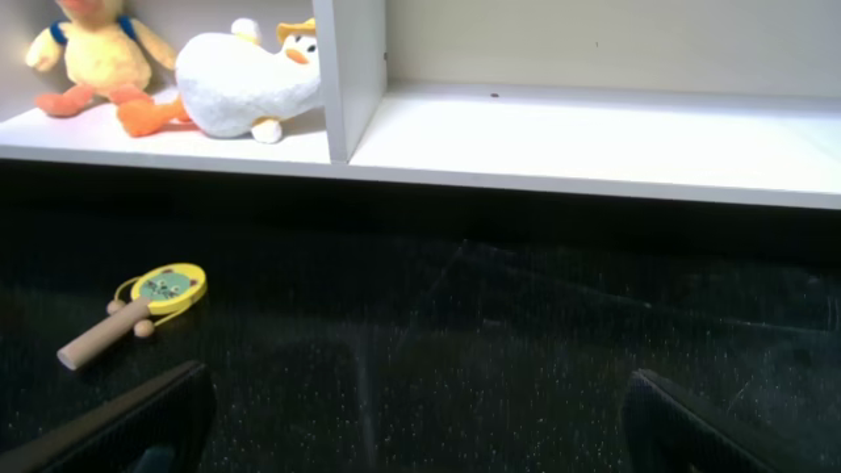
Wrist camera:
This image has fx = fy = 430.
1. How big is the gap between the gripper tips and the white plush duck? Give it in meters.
0.278
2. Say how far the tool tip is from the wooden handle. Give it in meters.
0.273
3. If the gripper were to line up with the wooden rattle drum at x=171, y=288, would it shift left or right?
left
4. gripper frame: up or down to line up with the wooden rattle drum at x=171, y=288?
down
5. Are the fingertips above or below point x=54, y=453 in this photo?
above
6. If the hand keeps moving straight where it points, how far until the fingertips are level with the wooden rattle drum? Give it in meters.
0.186
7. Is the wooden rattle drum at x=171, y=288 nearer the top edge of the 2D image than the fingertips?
yes
